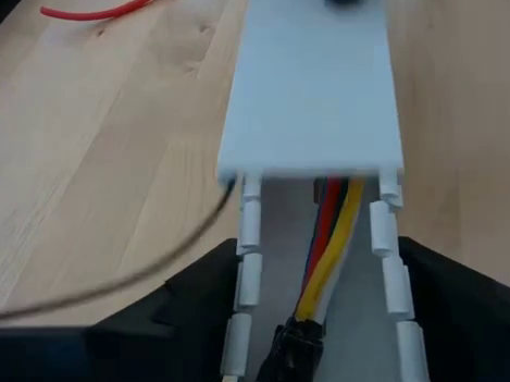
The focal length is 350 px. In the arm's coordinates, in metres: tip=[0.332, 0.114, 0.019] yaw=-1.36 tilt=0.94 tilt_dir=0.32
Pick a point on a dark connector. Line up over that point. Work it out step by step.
Dark connector: pixel (293, 347)
Where the gripper would land: (322, 254)
Offset right in the picture ≈ -0.008 m
Offset up in the picture ≈ -0.028 m
Picture right, in the arm's axes = (cos(yaw), sin(yaw)) = (cos(-1.36), sin(-1.36)) = (0.209, -0.978)
Picture up, in the arm's axes = (-sin(yaw), cos(yaw)) = (0.978, 0.209)
Move = offset right * picture right + offset up * picture up = -0.008 * (0.209, -0.978) + (-0.028) * (0.978, 0.209) = (-0.029, 0.002) m
New position = tip + move = (0.332, 0.114) + (-0.029, 0.002) = (0.303, 0.116) m
Length of the move = sqrt((-0.029)^2 + 0.002^2) = 0.029 m
Already lined up (within 0.02 m)? 0.029 >= 0.02, so no
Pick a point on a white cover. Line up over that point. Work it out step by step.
White cover: pixel (309, 82)
Where the gripper would land: (322, 254)
Offset right in the picture ≈ 0.000 m
Offset up in the picture ≈ 0.044 m
Picture right, in the arm's axes = (cos(yaw), sin(yaw)) = (cos(-1.36), sin(-1.36)) = (0.209, -0.978)
Picture up, in the arm's axes = (-sin(yaw), cos(yaw)) = (0.978, 0.209)
Move = offset right * picture right + offset up * picture up = 0.000 * (0.209, -0.978) + 0.044 * (0.978, 0.209) = (0.043, 0.009) m
New position = tip + move = (0.332, 0.114) + (0.043, 0.009) = (0.375, 0.123) m
Length of the move = sqrt(0.043^2 + 0.009^2) = 0.044 m
Already lined up (within 0.02 m)? 0.044 >= 0.02, so no
